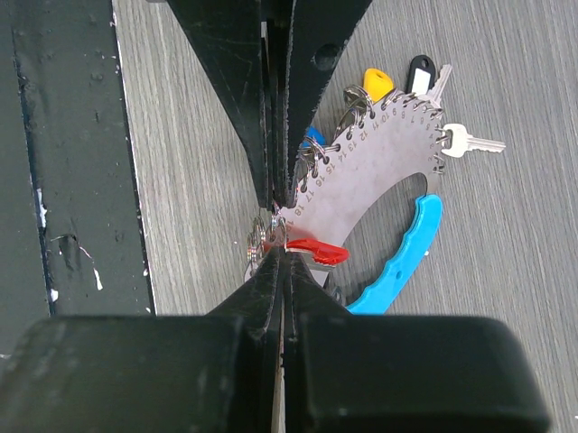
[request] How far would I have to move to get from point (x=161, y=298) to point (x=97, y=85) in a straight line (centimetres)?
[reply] 14.5
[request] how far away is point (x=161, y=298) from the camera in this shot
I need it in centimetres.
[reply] 22.9
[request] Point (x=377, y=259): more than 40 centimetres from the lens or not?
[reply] No
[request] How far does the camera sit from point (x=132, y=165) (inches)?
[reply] 9.1
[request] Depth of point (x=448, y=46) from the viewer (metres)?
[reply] 0.262
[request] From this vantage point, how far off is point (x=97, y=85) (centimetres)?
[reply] 22.9
